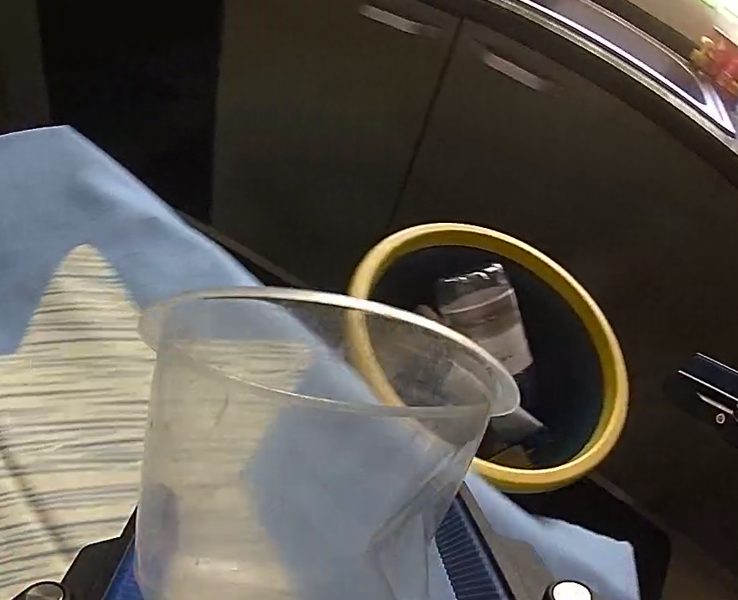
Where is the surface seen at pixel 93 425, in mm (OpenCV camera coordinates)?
(-126, 56, 208)

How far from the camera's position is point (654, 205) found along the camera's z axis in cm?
64.0

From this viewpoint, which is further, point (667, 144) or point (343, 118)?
point (343, 118)

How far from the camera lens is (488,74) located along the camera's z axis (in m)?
0.653

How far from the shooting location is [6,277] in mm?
237

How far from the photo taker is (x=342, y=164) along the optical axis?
0.875 m

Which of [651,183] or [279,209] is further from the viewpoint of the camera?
[279,209]

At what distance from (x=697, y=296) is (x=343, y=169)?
0.619 m

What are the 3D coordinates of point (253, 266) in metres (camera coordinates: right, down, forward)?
(-0.259, -0.077, 1.147)

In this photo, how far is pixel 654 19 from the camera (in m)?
0.870

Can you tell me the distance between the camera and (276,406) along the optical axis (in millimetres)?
83

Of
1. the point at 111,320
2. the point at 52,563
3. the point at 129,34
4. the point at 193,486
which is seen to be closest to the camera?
the point at 193,486

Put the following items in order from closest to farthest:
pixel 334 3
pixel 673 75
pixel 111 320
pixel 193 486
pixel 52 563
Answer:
pixel 193 486, pixel 52 563, pixel 111 320, pixel 334 3, pixel 673 75

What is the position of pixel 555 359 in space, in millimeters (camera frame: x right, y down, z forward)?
(173, 50, 452)

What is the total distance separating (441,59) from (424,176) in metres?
0.201

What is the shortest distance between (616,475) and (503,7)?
3.036ft

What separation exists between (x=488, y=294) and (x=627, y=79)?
0.392 m

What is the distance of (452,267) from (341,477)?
1.248 feet

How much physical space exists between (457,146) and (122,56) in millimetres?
730

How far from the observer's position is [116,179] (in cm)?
29.9

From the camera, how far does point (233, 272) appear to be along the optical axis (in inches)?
11.41

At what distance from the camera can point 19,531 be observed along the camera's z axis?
166 millimetres

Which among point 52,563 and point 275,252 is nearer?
point 52,563
